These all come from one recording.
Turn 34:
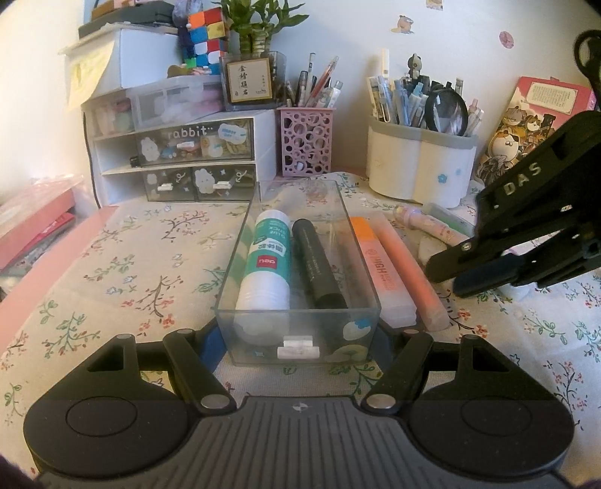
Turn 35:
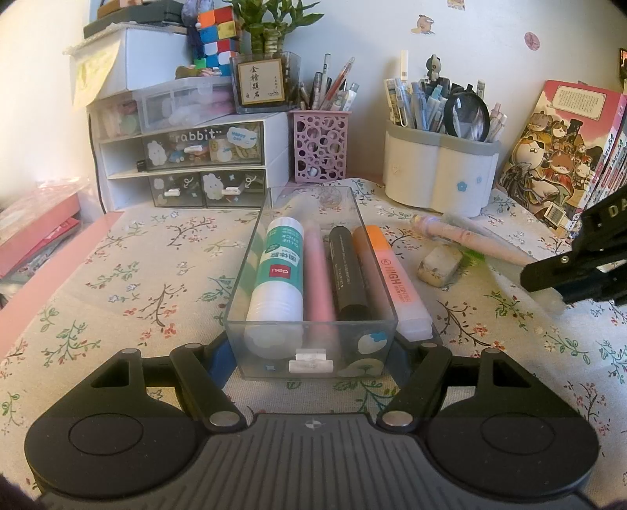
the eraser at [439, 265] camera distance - 21 centimeters
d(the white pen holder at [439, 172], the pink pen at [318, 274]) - 19 centimeters
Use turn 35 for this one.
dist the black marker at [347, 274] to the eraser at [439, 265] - 8 centimeters
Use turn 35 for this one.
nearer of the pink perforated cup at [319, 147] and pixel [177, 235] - pixel [177, 235]
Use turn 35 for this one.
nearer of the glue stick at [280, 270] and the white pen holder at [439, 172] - the glue stick
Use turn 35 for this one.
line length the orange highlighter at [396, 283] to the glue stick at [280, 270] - 7 centimeters
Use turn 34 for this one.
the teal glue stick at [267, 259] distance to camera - 17 centimeters
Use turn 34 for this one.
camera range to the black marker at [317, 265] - 16 centimeters
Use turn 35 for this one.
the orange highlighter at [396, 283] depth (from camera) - 18 centimeters
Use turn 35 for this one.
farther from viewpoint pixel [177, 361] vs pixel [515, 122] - pixel [515, 122]
